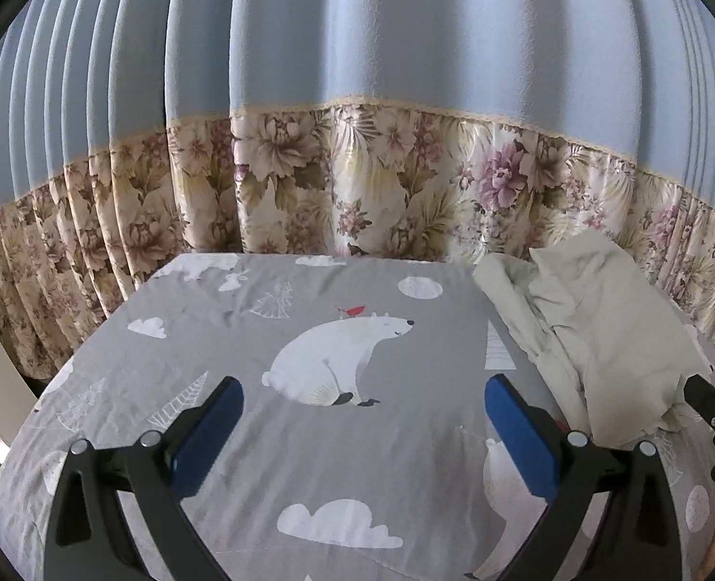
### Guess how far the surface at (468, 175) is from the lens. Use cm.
47.6 centimetres

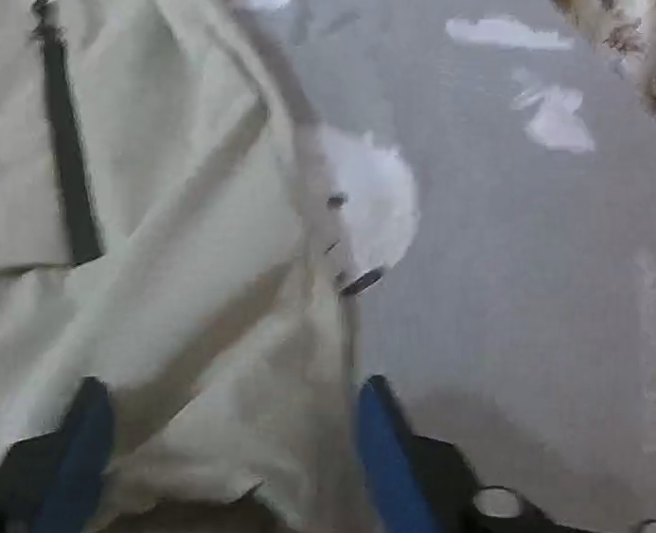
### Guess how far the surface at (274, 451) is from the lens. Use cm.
12.5 centimetres

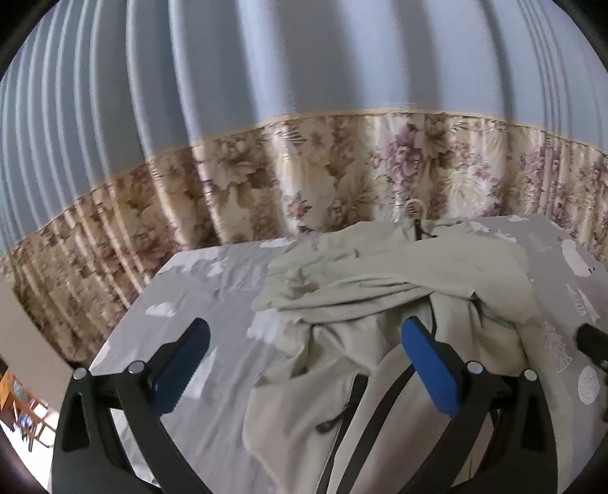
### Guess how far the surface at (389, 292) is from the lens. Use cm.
24.0 centimetres

